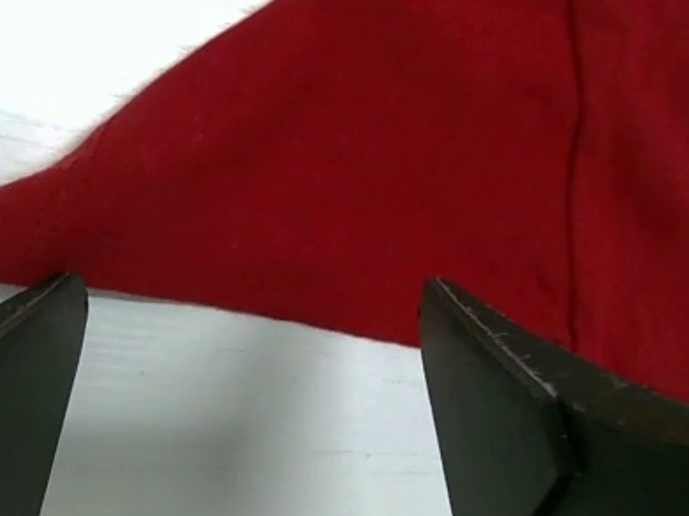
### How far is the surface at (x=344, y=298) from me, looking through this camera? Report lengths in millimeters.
186 mm.

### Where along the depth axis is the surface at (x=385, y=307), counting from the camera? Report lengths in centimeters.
19.3 cm.

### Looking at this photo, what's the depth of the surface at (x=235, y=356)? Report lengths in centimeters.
17.5 cm.

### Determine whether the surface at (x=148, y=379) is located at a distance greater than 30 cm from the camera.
No.

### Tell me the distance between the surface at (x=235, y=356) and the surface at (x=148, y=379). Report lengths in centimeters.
2.3 cm.

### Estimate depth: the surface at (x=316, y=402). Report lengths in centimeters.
19.0 cm.

